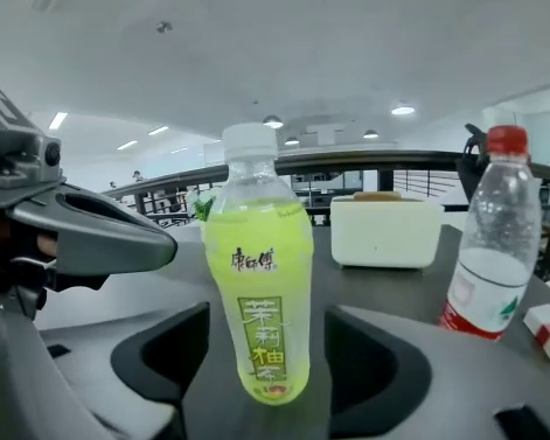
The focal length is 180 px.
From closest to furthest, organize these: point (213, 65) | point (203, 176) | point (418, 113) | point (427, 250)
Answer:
point (427, 250)
point (203, 176)
point (213, 65)
point (418, 113)

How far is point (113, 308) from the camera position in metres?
0.21

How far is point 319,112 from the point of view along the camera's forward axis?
4.55 m

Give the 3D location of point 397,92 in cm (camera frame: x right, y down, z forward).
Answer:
(279.5, -287.2, 304.9)

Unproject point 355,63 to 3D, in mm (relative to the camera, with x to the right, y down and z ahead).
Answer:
(1541, -2946, 2538)

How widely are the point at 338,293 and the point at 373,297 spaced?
0.05 metres

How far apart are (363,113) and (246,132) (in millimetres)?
5696

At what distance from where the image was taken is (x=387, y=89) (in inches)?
120.24

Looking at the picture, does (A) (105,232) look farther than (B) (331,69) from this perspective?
No

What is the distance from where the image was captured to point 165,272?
338 mm

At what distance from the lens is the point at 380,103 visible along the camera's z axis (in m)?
3.60

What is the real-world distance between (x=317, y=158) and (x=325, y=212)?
0.720 ft

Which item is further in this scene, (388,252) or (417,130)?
(417,130)

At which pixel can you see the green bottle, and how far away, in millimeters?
(259, 293), 100 millimeters

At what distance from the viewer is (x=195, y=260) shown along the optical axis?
1.275 ft

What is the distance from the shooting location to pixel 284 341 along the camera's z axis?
4.22 inches

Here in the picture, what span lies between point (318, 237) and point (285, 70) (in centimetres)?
368.9

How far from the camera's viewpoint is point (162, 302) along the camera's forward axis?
24.3 cm
